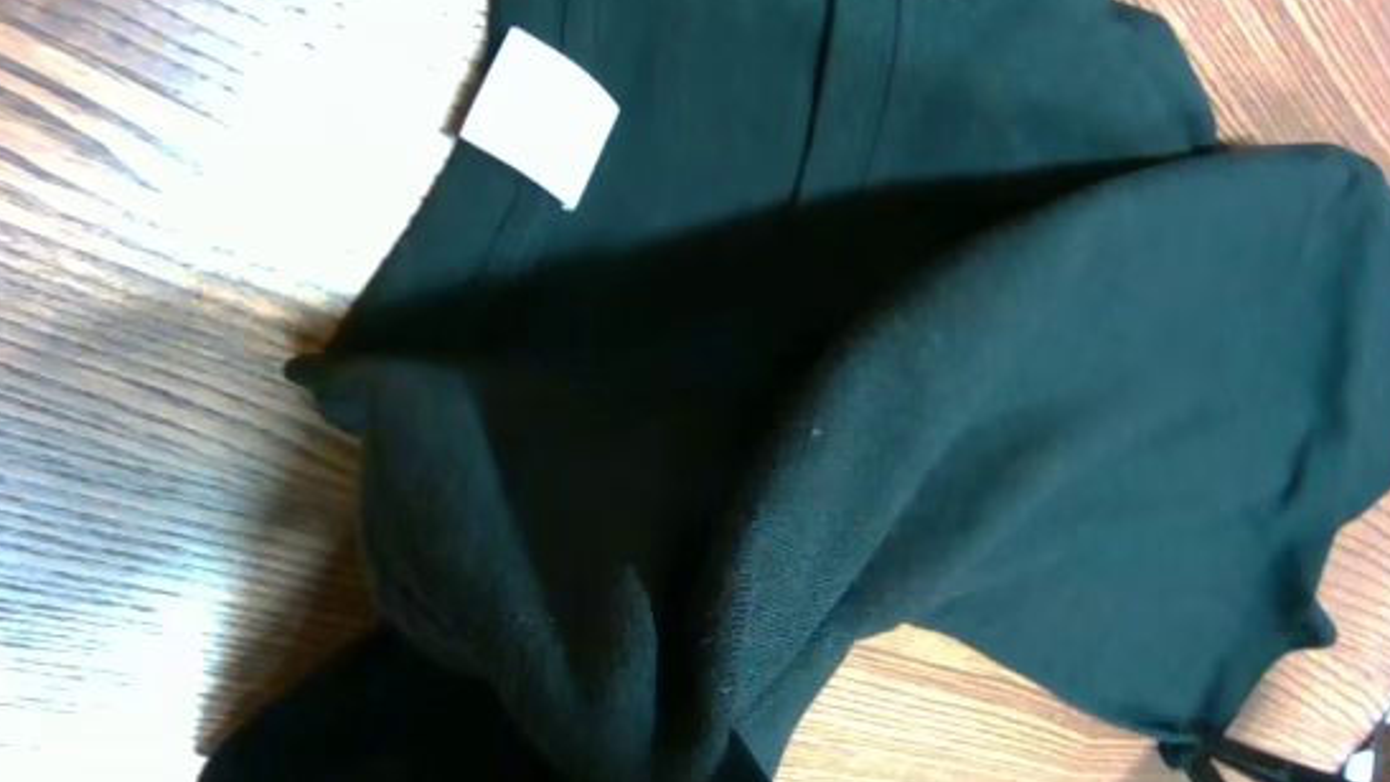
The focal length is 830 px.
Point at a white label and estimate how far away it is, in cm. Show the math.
Pixel: (539, 120)
Opposite edges: (486, 78), (597, 154)
Apparent size = √((597 - 486)² + (154 - 78)²) = 135 px
True size ≈ 3.0 cm
Depth = focal length · true size / apparent size = 830 · 3.0 / 135 = 18.4 cm
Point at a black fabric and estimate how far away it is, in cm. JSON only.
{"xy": [1099, 341], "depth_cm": 30.5}
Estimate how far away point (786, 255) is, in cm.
23.3
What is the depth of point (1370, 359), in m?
0.41
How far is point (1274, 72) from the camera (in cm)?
31.9
